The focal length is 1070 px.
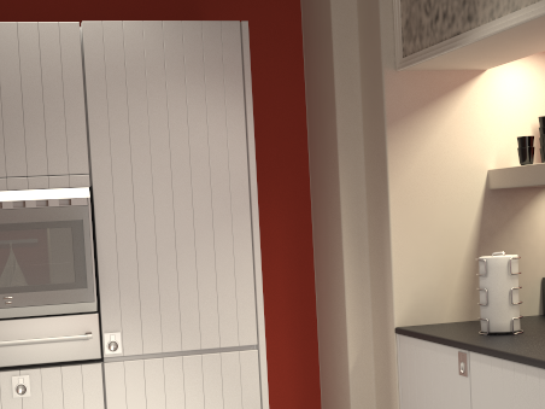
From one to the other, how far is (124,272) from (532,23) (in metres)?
1.75

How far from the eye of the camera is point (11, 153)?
402 cm

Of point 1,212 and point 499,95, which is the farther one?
point 499,95

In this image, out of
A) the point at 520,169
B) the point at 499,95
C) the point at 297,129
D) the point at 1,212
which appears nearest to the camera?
the point at 1,212

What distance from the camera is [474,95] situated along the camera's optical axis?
4.56 meters

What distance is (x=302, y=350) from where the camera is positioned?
5.06 meters

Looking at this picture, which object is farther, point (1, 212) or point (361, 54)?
point (361, 54)

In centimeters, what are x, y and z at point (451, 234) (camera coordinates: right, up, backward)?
(76, -13, -451)

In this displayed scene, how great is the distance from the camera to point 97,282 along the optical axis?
420 cm

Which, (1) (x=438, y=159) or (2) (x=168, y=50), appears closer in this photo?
(2) (x=168, y=50)

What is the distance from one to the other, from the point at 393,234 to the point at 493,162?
0.55 meters

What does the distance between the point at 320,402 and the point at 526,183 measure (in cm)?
153

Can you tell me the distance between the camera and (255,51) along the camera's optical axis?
5.04 meters

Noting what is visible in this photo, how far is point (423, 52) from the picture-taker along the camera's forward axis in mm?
4204

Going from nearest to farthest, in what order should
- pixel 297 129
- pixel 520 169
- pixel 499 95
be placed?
pixel 520 169 < pixel 499 95 < pixel 297 129

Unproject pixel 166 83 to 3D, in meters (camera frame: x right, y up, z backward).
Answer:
(-0.41, 0.46, -4.18)

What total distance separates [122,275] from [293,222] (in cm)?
119

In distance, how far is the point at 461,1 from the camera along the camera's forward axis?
3885mm

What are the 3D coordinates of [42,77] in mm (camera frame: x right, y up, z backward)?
(-861, 471, -4055)

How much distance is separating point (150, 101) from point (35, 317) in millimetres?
934

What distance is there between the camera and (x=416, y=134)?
4.48 meters

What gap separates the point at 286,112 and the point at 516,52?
1294 mm

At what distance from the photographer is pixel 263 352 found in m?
4.26
